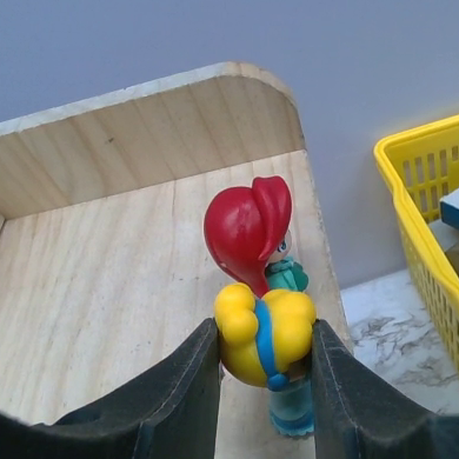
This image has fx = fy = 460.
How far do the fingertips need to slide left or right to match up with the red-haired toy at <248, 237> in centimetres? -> 0.7 left
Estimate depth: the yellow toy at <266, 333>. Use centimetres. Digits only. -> 12.8
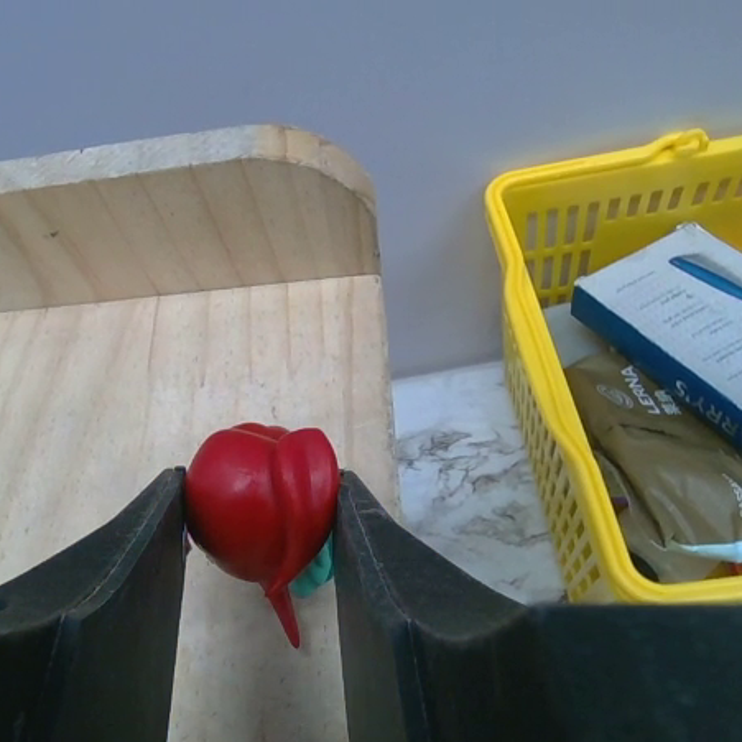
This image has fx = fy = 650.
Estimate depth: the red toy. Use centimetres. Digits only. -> 12.9
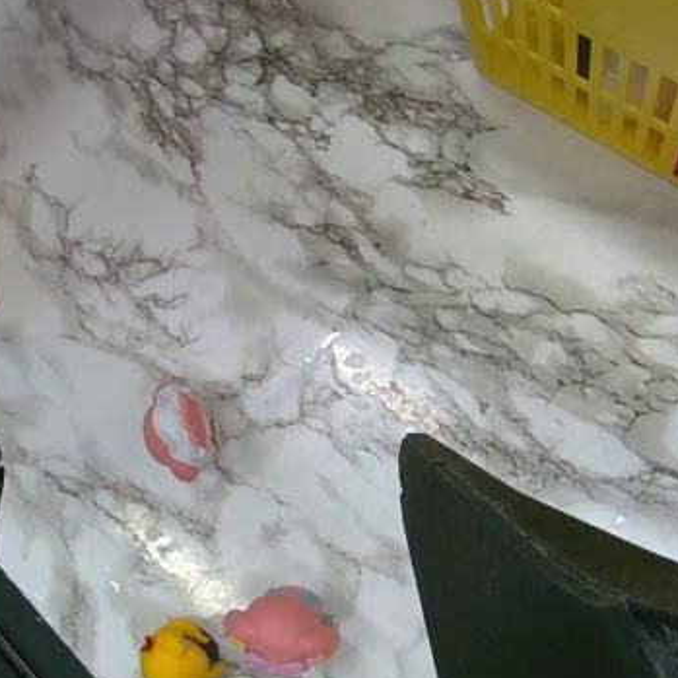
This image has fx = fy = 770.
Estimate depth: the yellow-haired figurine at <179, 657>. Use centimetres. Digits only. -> 40.0
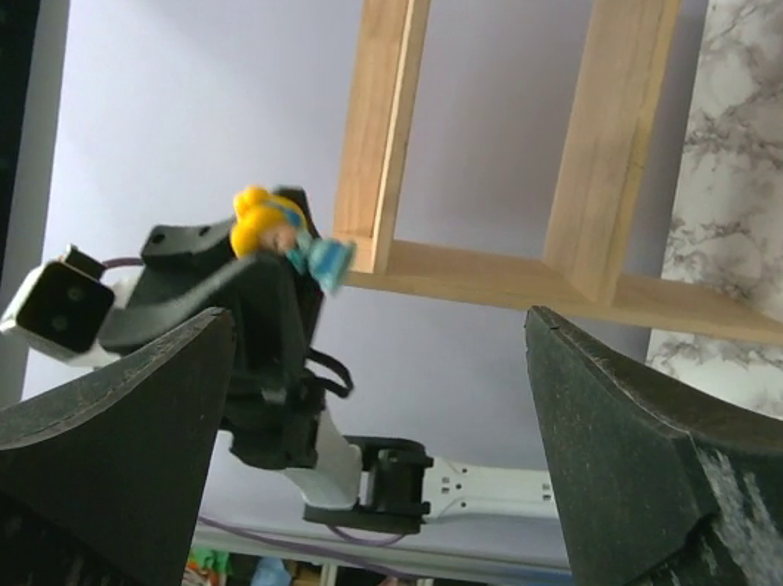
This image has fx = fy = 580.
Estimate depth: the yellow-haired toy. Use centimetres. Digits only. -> 23.6
